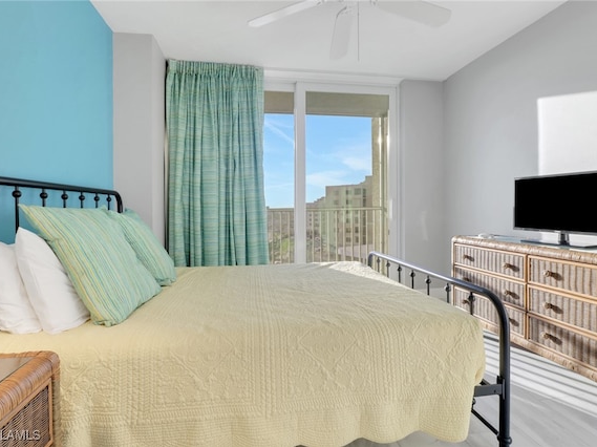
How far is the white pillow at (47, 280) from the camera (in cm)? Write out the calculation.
Edges: (18, 228), (74, 328)
Physical size ≈ 41.2 cm
Size in the image = √((74 - 18)² + (328 - 228)²) = 115 px
Focal length ≈ 340 px
Distance = focal length · physical size / size in the image = 340 · 41.2 / 115 = 121.8 cm
